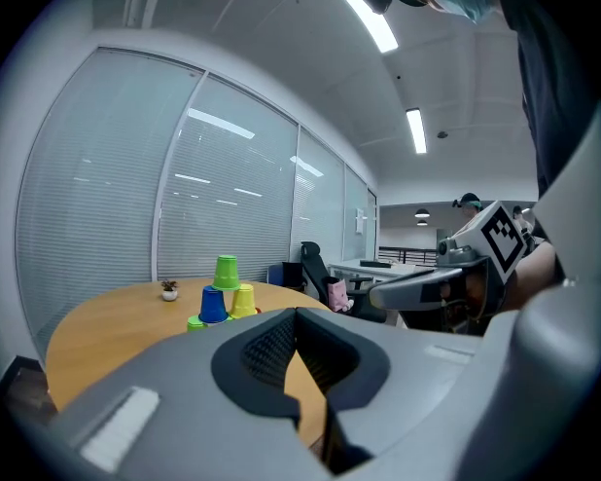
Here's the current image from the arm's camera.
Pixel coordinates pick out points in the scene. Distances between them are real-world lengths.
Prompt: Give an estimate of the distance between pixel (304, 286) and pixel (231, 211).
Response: 83 centimeters

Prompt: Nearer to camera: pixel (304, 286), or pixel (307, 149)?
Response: pixel (304, 286)

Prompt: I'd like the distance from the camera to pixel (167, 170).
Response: 66 centimeters

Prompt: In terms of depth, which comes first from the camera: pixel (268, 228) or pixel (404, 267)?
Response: pixel (268, 228)

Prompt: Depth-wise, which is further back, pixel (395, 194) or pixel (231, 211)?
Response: pixel (395, 194)

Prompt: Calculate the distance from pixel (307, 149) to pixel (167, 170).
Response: 147 centimeters

